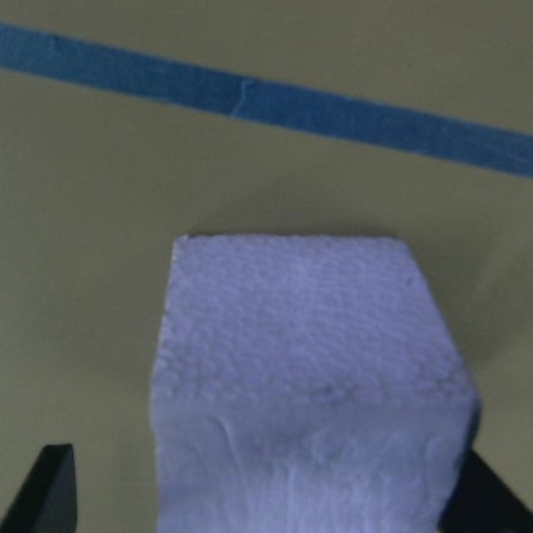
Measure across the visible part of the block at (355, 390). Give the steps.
Real size ~ 5.8 cm
Edge pixels: (151, 390), (476, 390)
Apparent size = 476 - 151 = 325 px
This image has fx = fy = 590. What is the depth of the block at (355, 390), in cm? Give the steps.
Distance = focal length * real size / apparent size = 590 * 5.8 / 325 = 10.5 cm
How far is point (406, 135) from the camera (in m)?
0.139
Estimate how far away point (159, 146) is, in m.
0.143
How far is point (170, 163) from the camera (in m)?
0.145
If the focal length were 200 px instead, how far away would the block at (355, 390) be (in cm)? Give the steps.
Distance = focal length * real size / apparent size = 200 * 5.8 / 325 = 3.6 cm
